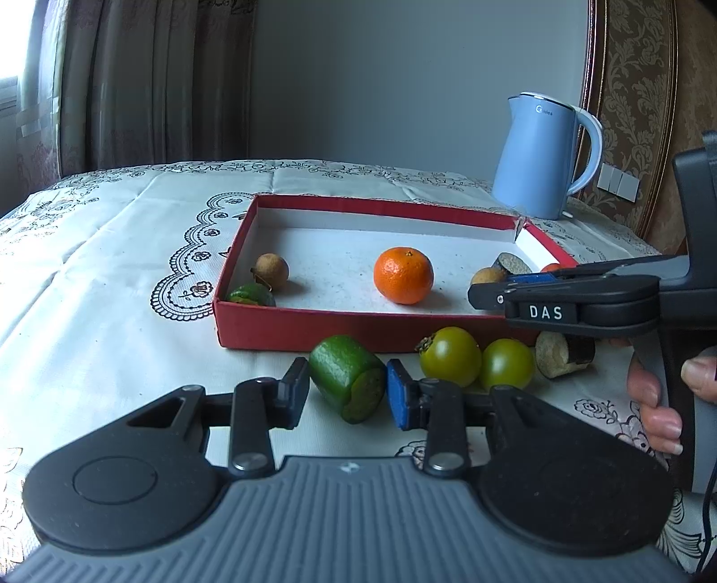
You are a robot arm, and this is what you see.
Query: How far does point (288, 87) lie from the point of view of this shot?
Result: 1113 mm
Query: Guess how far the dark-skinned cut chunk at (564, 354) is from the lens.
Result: 180 mm
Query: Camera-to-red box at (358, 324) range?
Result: 181 mm
